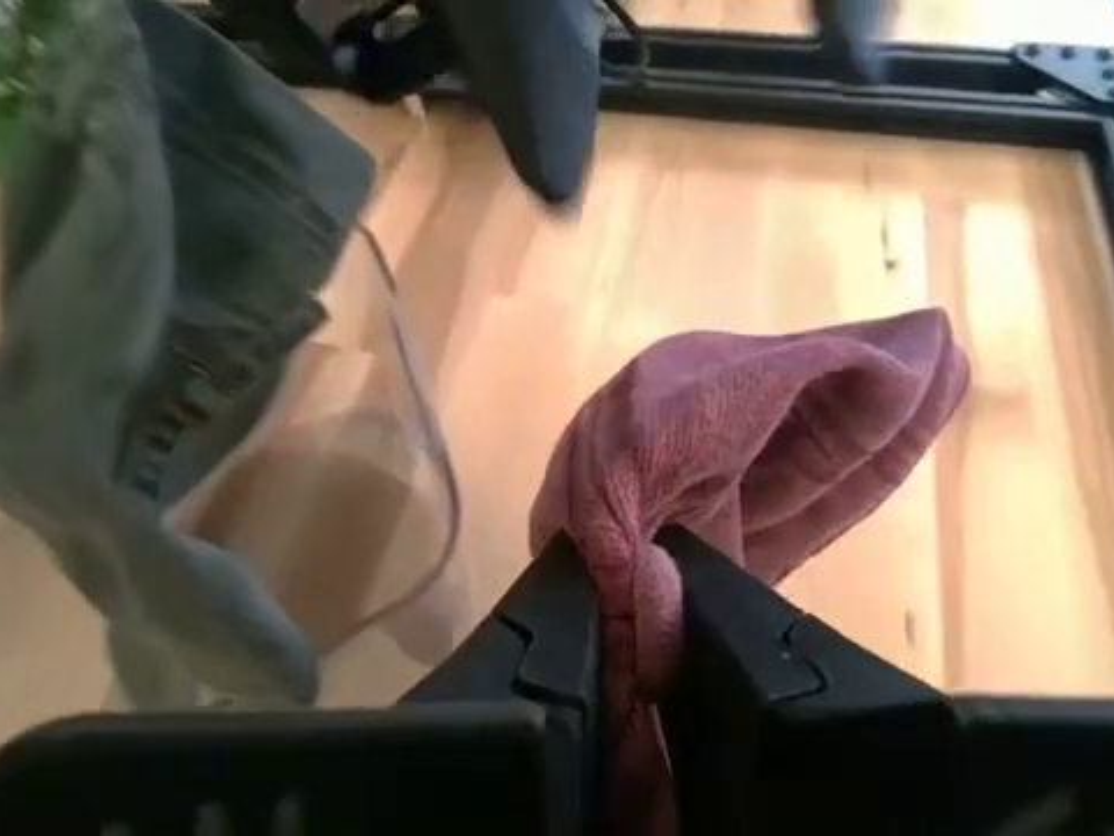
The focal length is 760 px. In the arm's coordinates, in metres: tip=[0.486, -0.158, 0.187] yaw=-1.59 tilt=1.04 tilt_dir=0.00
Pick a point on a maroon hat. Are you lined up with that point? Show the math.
Maroon hat: pixel (620, 523)
Going straight down, the gripper lands at: (628, 549)
Error right in the image: about -0.002 m
Error up in the image: about -0.007 m, ignoring height (the point only appears above the landing spot because of the viewpoint)
Image right, in the arm's axes = (cos(yaw), sin(yaw)) = (cos(-1.59), sin(-1.59)) = (-0.019, -1.000)
Image up, in the arm's axes = (-sin(yaw), cos(yaw)) = (1.000, -0.019)
Move = error right * image right + error up * image up = -0.002 * (-0.019, -1.000) + (-0.007) * (1.000, -0.019) = (-0.007, 0.002) m
New position = tip + move = (0.486, -0.158) + (-0.007, 0.002) = (0.479, -0.156) m
Distance to move = sqrt((-0.007)^2 + 0.002^2) = 0.007 m
Lined up (within 0.02 m)? 0.007 < 0.02, so yes
